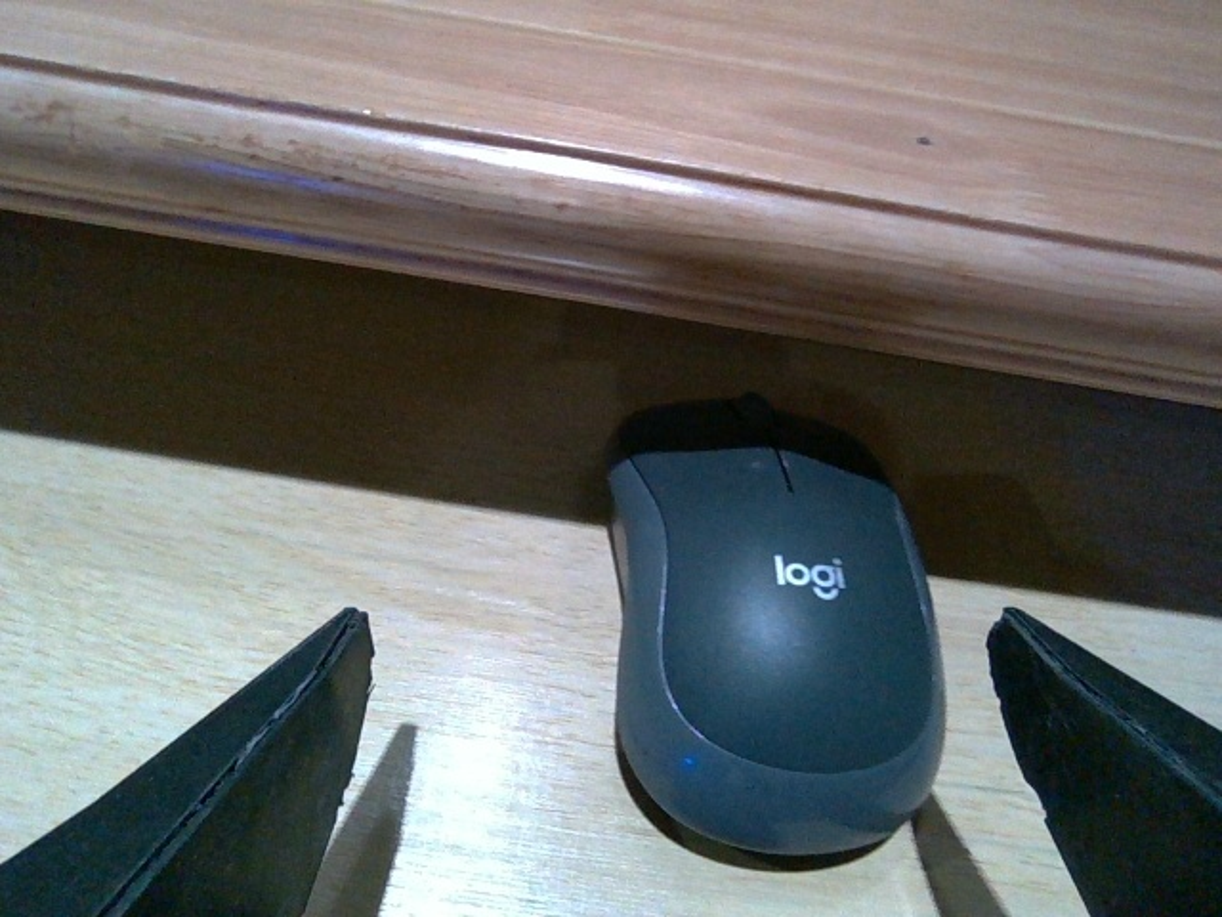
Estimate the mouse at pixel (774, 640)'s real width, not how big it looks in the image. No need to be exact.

Approx. 53 mm

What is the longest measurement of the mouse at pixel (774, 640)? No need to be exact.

Approx. 82 mm

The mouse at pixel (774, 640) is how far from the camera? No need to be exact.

Approx. 118 mm

